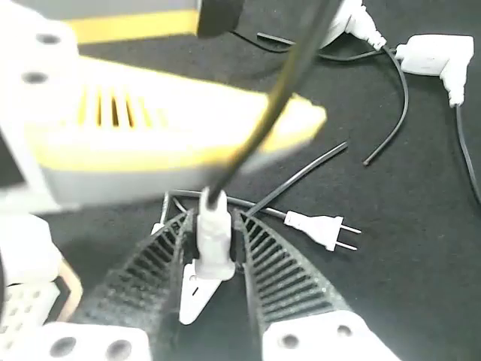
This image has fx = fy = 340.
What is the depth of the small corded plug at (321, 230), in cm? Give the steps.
Actual span ≈ 2.0 cm
Opposite edges: (320, 243), (323, 216)
Apparent span = √((323 - 320)² + (243 - 216)²) = 27 px
Depth = focal length · actual span / apparent span = 340 · 2.0 / 27 = 25.2 cm
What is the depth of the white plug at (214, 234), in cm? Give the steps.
Actual span ≈ 1.2 cm
Opposite edges: (197, 234), (231, 234)
Apparent span = 231 - 197 = 34 px
Depth = focal length · actual span / apparent span = 340 · 1.2 / 34 = 12.0 cm
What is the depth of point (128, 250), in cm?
24.3
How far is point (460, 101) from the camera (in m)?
0.28
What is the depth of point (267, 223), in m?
0.25
